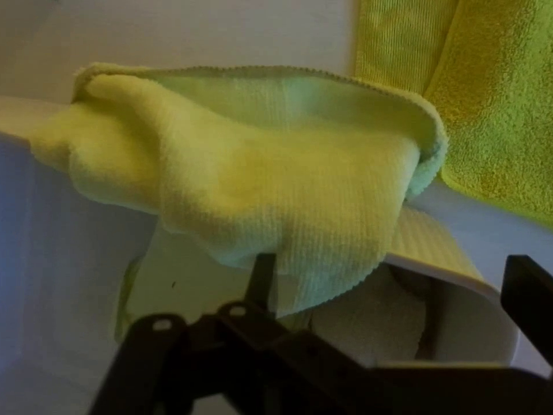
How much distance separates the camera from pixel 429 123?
188 millimetres

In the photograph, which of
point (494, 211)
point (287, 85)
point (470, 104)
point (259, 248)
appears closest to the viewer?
point (259, 248)

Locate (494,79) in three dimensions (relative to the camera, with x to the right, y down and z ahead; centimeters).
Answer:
(14.0, -8.3, 26.2)

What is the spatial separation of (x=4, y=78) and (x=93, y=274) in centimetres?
19.1

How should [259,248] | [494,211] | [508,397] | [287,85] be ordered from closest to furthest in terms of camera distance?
[508,397] → [259,248] → [287,85] → [494,211]

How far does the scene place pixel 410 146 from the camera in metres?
0.19

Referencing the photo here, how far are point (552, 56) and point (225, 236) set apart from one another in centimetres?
24.0

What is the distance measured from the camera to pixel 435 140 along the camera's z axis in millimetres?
190

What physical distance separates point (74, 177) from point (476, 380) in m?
0.17

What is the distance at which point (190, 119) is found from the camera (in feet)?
0.60

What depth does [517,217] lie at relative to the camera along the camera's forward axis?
29.6 centimetres

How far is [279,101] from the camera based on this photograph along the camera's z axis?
206 millimetres

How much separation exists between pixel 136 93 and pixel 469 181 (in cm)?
21.7

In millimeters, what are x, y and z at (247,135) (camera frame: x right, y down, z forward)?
(-13, -33, 197)

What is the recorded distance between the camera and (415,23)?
28.6 cm

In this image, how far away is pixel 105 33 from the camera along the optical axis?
1.182ft

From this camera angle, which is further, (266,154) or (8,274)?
(8,274)

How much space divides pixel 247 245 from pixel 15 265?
13.34 inches

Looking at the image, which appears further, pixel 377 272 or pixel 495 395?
pixel 377 272

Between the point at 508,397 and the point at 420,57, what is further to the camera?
the point at 420,57

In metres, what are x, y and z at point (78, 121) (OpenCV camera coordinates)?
(-0.091, -0.040, 0.205)

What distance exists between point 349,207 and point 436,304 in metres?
0.14

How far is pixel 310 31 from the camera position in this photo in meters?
0.31
